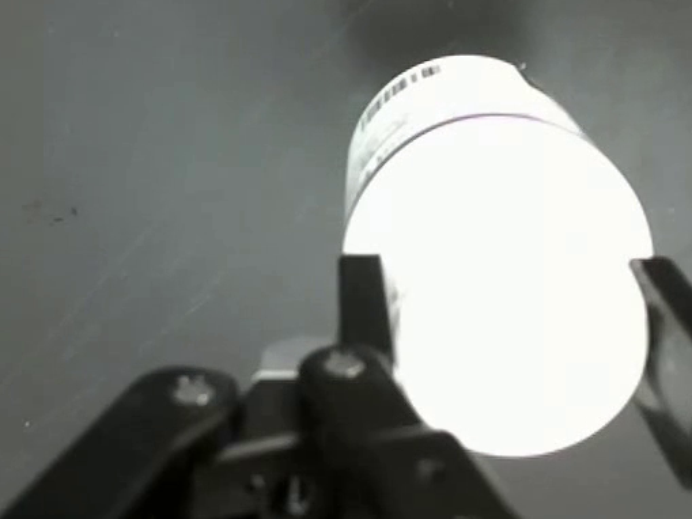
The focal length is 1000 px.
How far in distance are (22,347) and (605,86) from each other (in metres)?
0.224

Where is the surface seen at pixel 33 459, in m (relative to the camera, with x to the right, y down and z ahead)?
(-0.119, 0.076, 0.382)

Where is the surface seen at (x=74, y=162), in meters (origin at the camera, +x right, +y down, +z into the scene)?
(-0.093, -0.033, 0.338)

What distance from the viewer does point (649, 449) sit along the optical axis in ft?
1.170

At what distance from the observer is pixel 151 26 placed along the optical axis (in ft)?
1.046

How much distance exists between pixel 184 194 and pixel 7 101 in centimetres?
6.7

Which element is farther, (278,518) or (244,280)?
(244,280)

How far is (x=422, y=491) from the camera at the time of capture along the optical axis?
0.315 feet

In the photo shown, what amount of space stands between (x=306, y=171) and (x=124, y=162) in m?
0.062

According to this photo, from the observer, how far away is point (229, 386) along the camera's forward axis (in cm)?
12.2

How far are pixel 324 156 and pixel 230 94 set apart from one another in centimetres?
3.7

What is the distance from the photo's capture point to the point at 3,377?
37.0 cm

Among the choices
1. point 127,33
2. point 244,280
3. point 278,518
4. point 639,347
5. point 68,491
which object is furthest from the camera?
point 244,280

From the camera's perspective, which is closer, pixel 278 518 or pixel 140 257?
pixel 278 518

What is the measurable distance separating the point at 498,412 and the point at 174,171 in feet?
0.649

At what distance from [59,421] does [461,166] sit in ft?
0.834

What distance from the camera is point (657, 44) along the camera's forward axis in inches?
12.10

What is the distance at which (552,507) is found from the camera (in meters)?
0.369

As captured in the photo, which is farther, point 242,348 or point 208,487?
point 242,348

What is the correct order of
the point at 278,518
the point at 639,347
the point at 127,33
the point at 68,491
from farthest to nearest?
the point at 127,33, the point at 639,347, the point at 278,518, the point at 68,491

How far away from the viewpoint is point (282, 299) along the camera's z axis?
34.8cm

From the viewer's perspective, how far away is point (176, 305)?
0.353 m

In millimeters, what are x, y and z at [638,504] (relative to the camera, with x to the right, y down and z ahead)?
(105, 88, 365)
